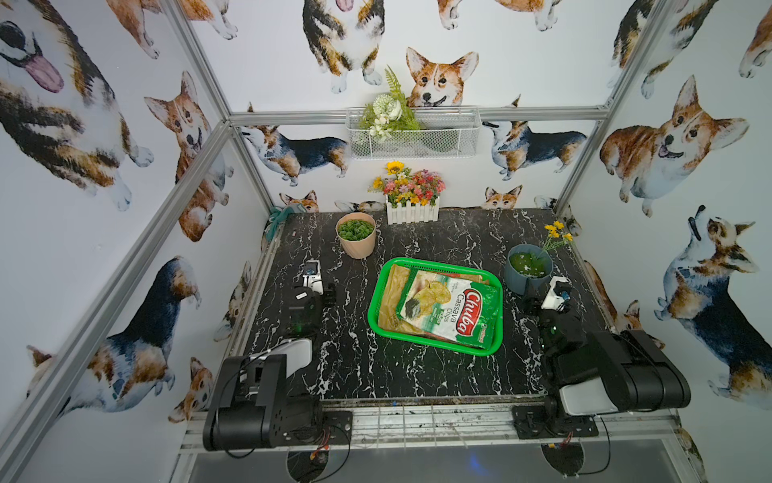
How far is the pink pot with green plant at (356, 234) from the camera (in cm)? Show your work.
Edge pixels: (356, 212), (356, 257)
True size ≈ 16.3 cm
Apparent size = 257 - 212 = 45 px
Focal length ≈ 300 px
Depth = focal length × true size / apparent size = 300 × 16.3 / 45 = 108.7 cm
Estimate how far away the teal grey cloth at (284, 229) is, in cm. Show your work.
Edge pixels: (265, 229), (303, 229)
True size ≈ 15.5 cm
Apparent size = 303 - 265 = 38 px
Depth = focal length × true size / apparent size = 300 × 15.5 / 38 = 122.4 cm
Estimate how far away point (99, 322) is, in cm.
50.1
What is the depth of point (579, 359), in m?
0.607
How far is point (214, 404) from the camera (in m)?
0.432
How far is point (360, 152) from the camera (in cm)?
91.0
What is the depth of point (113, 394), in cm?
56.3
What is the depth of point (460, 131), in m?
0.860
